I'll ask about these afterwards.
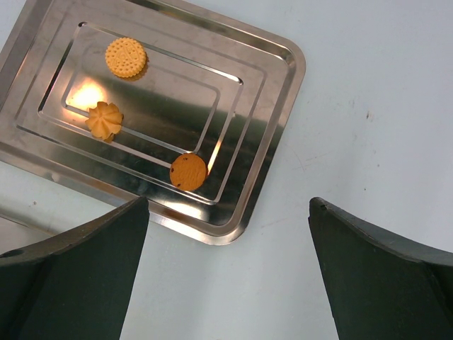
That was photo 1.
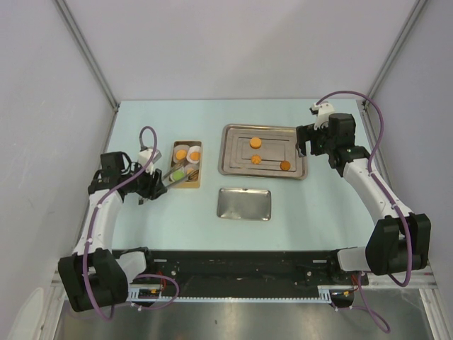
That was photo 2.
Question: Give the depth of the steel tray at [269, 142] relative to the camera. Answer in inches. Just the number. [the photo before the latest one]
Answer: 12.7

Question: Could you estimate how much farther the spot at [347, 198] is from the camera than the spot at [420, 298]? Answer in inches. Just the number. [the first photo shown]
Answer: 10.2

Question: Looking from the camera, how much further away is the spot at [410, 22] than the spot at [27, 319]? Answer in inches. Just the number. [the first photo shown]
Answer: 11.0

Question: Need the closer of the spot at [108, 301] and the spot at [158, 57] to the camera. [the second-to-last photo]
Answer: spot at [108, 301]

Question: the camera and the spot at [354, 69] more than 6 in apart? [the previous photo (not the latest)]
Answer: yes

